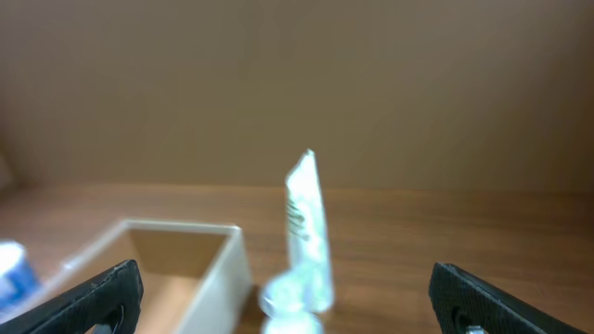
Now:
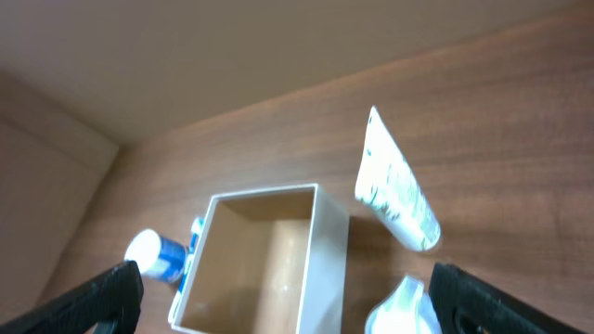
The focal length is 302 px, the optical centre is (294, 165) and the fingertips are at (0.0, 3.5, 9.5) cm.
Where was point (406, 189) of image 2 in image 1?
[318, 223]
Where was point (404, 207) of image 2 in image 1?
[314, 235]
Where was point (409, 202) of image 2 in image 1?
[318, 236]
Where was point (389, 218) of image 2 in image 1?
[300, 236]
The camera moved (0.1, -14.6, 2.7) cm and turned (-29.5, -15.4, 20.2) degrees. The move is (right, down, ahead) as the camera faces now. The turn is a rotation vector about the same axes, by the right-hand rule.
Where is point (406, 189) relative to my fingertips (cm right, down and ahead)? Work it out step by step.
Same point in image 1: (318, 223)
Lens distortion: small
Corrected for the turn = (318, 223) rotated by (29.5, 15.4, -20.2) degrees = (398, 34)
Parallax in y = 34 - 189 = -155 px
Pixels from centre = 34 - 165 = -131 px
Depth = (focal length * move down - pixels from centre * move ahead) / parallax = (302 * (-14.6) - (-131) * 2.7) / (-155) = (-4409.2 - (-353.7)) / (-155) = -4055.5 / (-155) = 26.2 cm
Right of the camera = (x - centre x) * depth / focal length = (406 - 294) * 26.2 / 302 = 9.7 cm
Down from the camera = (y - centre y) * depth / focal length = (189 - 165) * 26.2 / 302 = 2.1 cm
From the fingertips = (right, down, depth) - fingertips = (9.7, 2.1, 26.2) - (0.0, 3.5, 9.5) = (9.7, -1.4, 16.7) cm
Would closing now pinch that exact spot? no
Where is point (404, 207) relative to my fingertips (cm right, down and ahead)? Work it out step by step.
Same point in image 1: (314, 235)
Lens distortion: small
Corrected for the turn = (314, 235) rotated by (29.5, 15.4, -20.2) degrees = (397, 49)
Parallax in y = 49 - 207 = -158 px
Pixels from centre = 49 - 165 = -116 px
Depth = (focal length * move down - pixels from centre * move ahead) / parallax = (302 * (-14.6) - (-116) * 2.7) / (-158) = (-4409.2 - (-313.2)) / (-158) = -4096 / (-158) = 25.9 cm
Right of the camera = (x - centre x) * depth / focal length = (404 - 294) * 25.9 / 302 = 9.4 cm
Down from the camera = (y - centre y) * depth / focal length = (207 - 165) * 25.9 / 302 = 3.6 cm
From the fingertips = (right, down, depth) - fingertips = (9.4, 3.6, 25.9) - (0.0, 3.5, 9.5) = (9.4, 0.1, 16.4) cm
Would closing now pinch that exact spot? no
